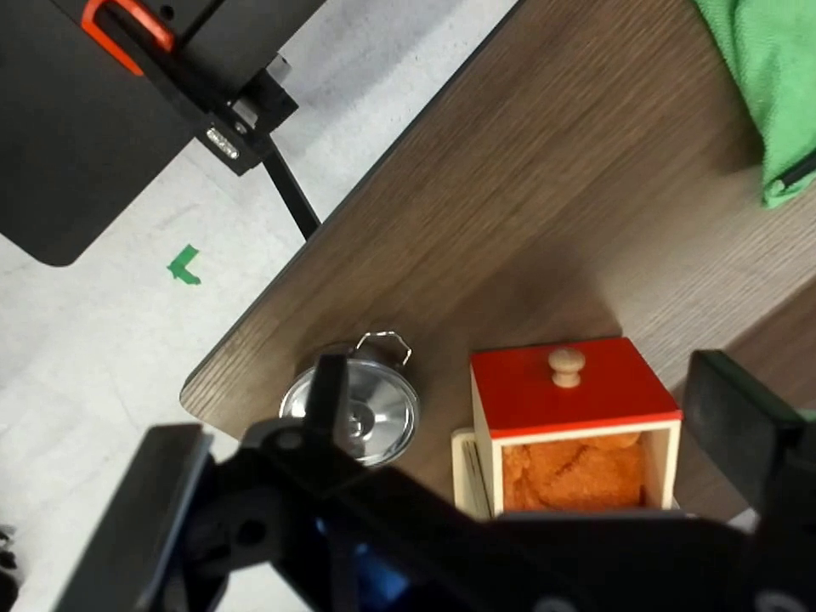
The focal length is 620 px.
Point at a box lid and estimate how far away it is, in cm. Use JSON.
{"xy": [620, 396], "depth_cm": 40.1}
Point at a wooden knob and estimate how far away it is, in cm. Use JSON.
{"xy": [568, 359], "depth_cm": 41.9}
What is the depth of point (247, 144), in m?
0.345
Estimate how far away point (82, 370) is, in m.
1.332
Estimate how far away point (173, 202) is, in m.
1.178
